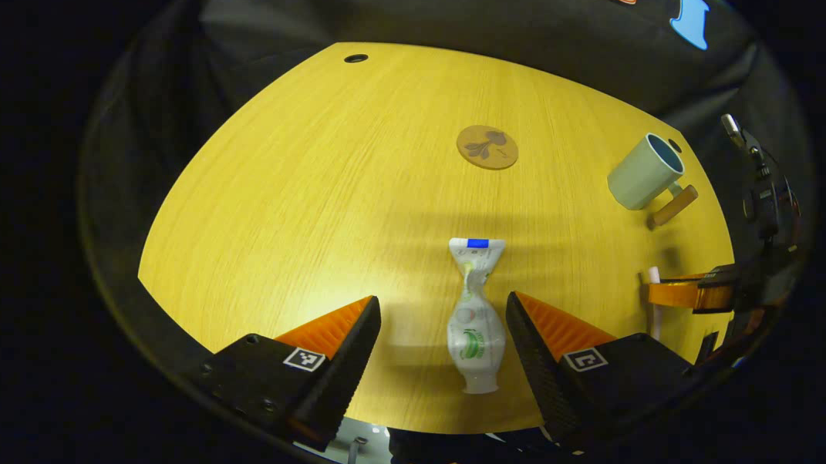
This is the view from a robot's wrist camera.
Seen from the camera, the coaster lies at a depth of 30.1 cm.
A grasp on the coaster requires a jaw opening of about 8.1 cm.
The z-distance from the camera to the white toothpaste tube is 19.7 cm.
